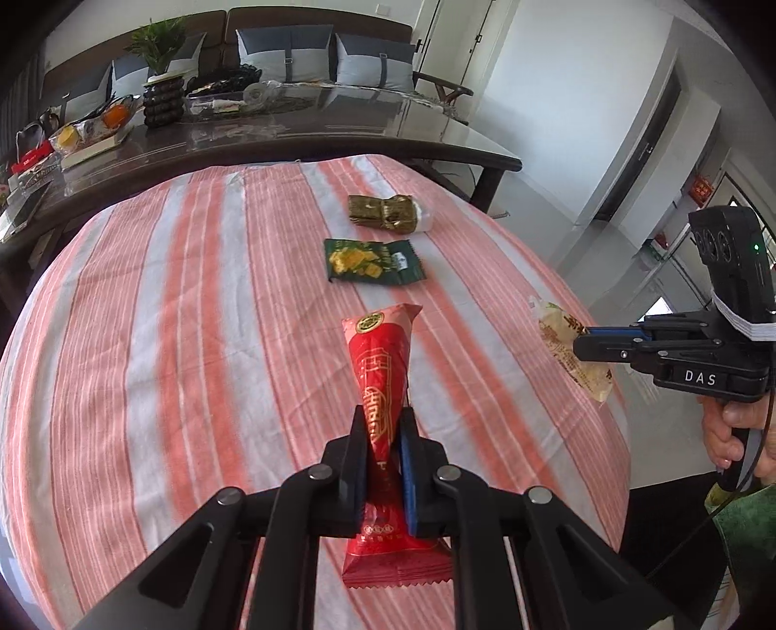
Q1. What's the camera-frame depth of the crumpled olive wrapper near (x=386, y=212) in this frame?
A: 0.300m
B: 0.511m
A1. A

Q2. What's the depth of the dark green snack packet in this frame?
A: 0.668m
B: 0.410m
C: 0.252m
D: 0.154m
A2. C

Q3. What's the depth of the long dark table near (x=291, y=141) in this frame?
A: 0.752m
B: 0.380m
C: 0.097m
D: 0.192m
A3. B

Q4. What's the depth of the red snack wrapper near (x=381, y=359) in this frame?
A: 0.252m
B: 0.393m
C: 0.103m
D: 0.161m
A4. C

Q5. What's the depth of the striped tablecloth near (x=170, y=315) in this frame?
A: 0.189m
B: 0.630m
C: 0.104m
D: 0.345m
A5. A

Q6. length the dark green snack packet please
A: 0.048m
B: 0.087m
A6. B

